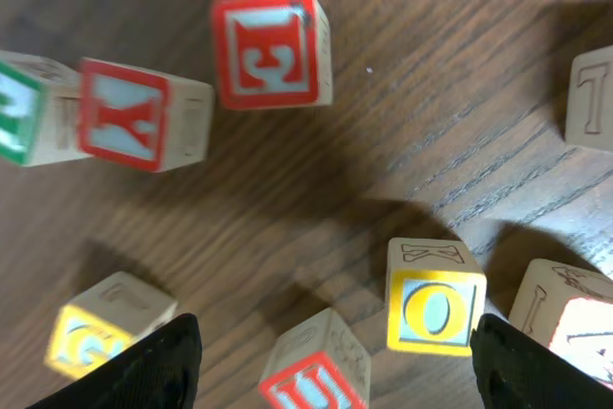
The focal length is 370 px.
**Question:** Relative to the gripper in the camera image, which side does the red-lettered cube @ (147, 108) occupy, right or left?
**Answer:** left

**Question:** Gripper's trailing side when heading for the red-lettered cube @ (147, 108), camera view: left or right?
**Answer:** right

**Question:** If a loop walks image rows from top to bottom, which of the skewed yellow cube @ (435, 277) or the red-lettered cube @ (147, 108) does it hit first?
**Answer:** the red-lettered cube

